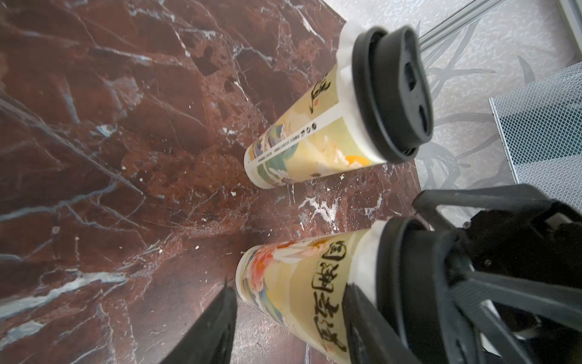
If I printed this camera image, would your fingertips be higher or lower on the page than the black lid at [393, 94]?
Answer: The fingertips are lower in the camera image.
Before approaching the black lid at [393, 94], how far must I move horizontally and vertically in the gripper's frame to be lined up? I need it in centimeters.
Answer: The in-plane displacement from the gripper axis to the black lid at [393, 94] amounts to 5.8 centimeters right and 7.7 centimeters up.
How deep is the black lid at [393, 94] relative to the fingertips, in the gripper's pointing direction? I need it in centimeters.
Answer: To be level with the black lid at [393, 94], the gripper must still advance 6.1 centimeters.
